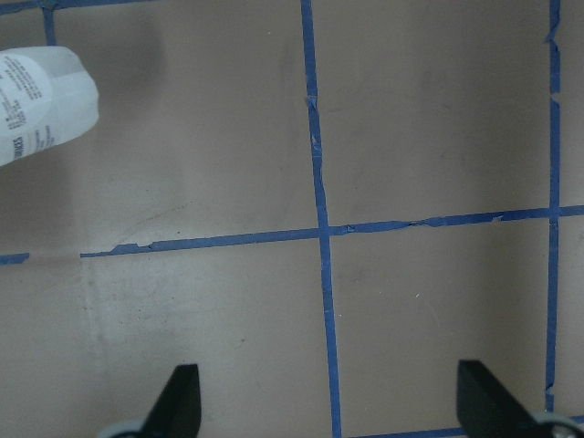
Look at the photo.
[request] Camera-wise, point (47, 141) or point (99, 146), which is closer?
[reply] Looks like point (47, 141).
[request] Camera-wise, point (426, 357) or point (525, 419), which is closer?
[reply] Looks like point (525, 419).
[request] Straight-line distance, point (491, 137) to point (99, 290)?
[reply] Around 0.427 m, point to point.
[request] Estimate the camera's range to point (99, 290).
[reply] 0.436 m from the camera.
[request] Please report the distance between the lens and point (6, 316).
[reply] Roughly 0.439 m.
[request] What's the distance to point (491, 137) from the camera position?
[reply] That's 0.419 m.
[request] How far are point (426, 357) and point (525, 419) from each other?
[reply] Just about 0.368 m.
